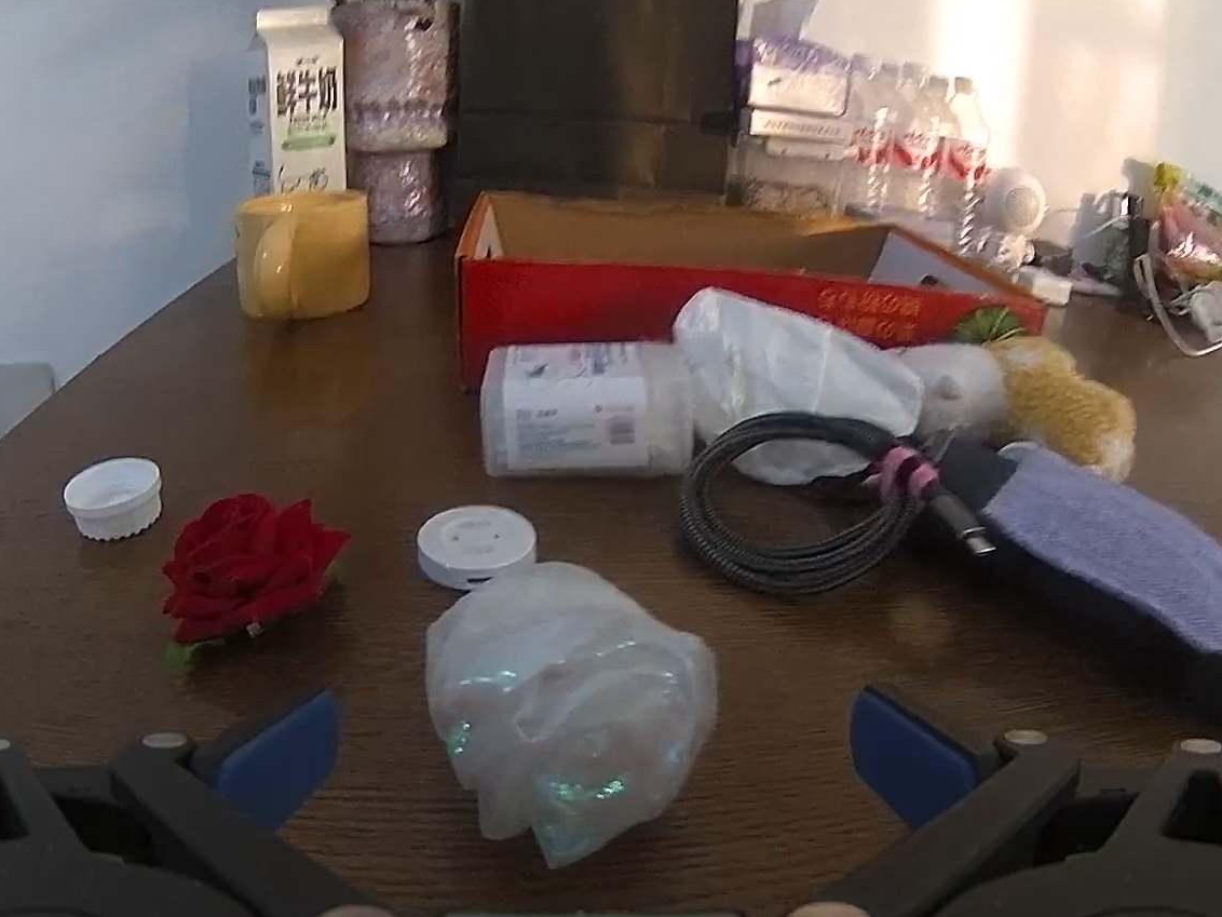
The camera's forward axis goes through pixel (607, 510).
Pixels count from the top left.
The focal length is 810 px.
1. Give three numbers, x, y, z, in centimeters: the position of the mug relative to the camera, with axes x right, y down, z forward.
(-19.3, -16.2, 47.9)
